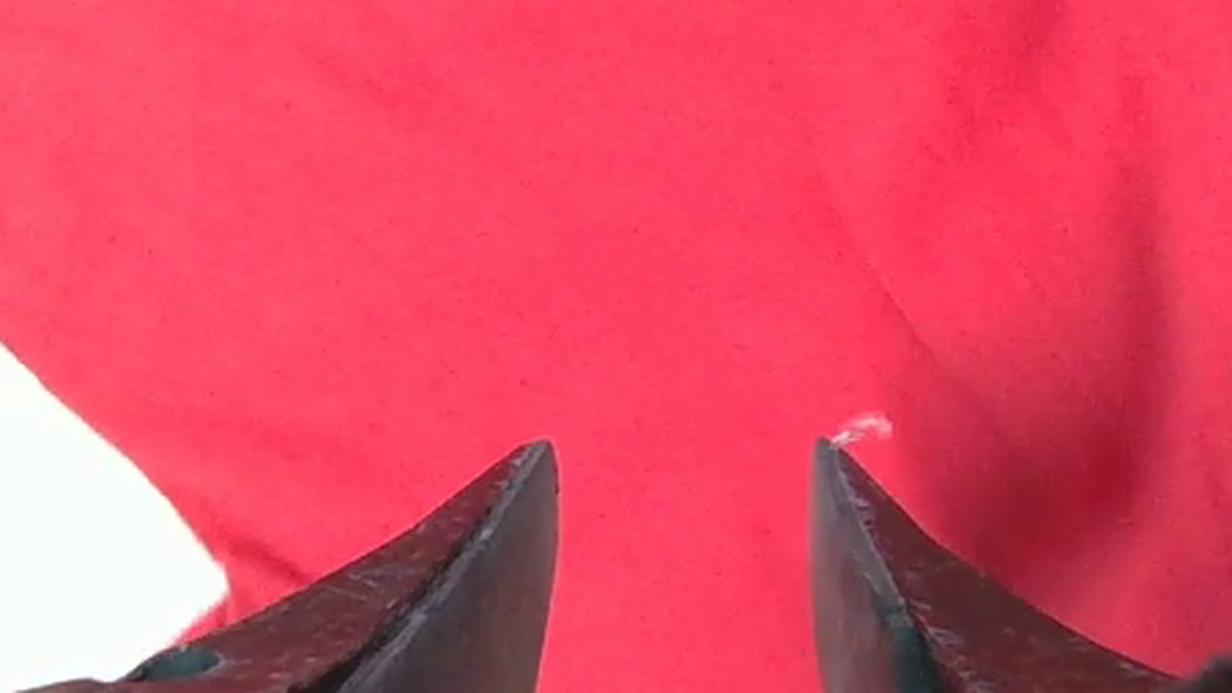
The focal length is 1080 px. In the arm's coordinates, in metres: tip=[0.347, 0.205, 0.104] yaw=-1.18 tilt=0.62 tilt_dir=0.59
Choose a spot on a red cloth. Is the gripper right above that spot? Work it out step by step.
Red cloth: pixel (395, 83)
Spot straight below the gripper: (756, 311)
Offset right in the image ≈ -0.079 m
Offset up in the image ≈ 0.049 m
Image right, in the arm's axes = (cos(yaw), sin(yaw)) = (cos(-1.18), sin(-1.18)) = (0.381, -0.925)
Image up, in the arm's axes = (-sin(yaw), cos(yaw)) = (0.925, 0.381)
Move = offset right × image right + offset up × image up = -0.079 × (0.381, -0.925) + 0.049 × (0.925, 0.381) = (0.015, 0.092) m
New position = tip + move = (0.347, 0.205) + (0.015, 0.092) = (0.362, 0.297) m
Length of the move = √(0.015² + 0.092²) = 0.093 m
Lined up (within 0.02 m)? 0.093 ≥ 0.02, so no
